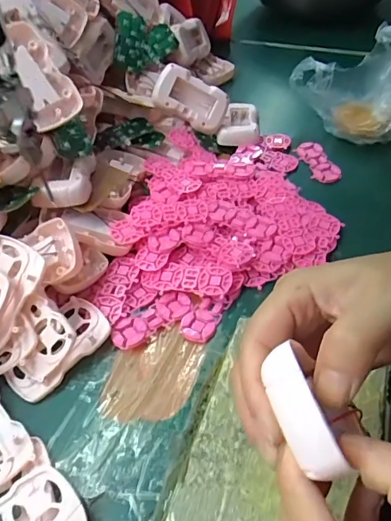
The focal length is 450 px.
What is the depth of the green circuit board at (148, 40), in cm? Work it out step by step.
Opposite edges: (115, 41), (178, 41)
True size ≈ 8.3 cm
Size in pixels = 178 - 115 = 63 px
Depth = focal length × true size / size in pixels = 450 × 8.3 / 63 = 59.3 cm
